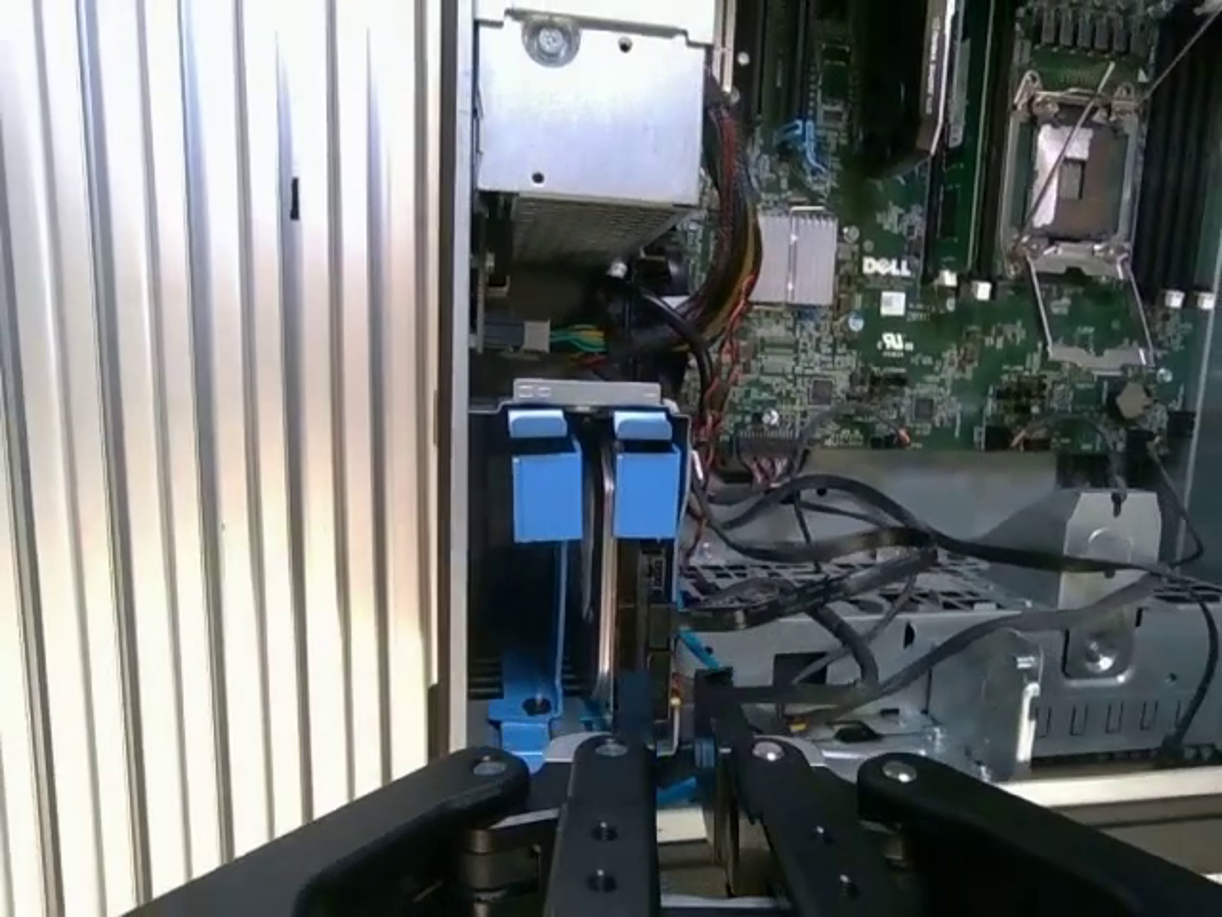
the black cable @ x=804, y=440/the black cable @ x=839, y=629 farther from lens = black cable @ x=804, y=440
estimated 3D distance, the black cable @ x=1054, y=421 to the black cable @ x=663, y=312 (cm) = 25
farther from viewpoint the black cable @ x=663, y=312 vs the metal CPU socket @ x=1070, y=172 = metal CPU socket
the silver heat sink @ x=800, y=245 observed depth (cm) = 36
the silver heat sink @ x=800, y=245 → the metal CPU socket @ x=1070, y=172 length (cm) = 16
